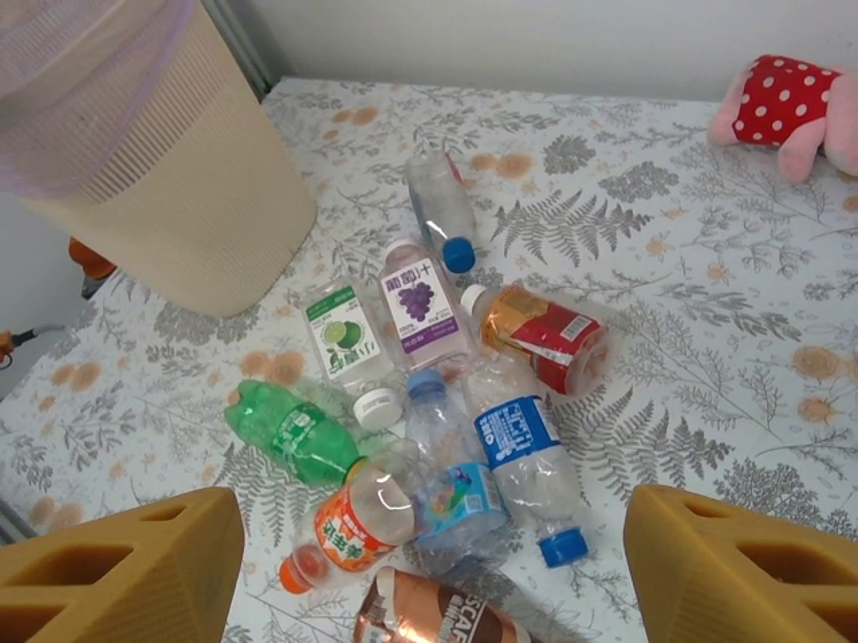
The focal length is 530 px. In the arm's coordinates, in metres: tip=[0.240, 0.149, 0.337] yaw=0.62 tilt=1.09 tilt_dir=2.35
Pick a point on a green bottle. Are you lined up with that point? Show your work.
Green bottle: pixel (292, 432)
Spot straight below the gripper: (578, 637)
Gap right in the picture ≈ -0.199 m
Gap up in the picture ≈ 0.146 m
Picture right, in the arm's axes = (cos(yaw), sin(yaw)) = (cos(0.62), sin(0.62)) = (0.814, 0.581)
Picture up, in the arm's axes = (-sin(yaw), cos(yaw)) = (-0.581, 0.814)
Move = gap right × picture right + gap up × picture up = -0.199 × (0.814, 0.581) + 0.146 × (-0.581, 0.814) = (-0.247, 0.003) m
New position = tip + move = (0.240, 0.149) + (-0.247, 0.003) = (-0.007, 0.152) m
Length of the move = √((-0.247)² + 0.003²) = 0.247 m
Lined up (within 0.02 m)? 0.247 ≥ 0.02, so no
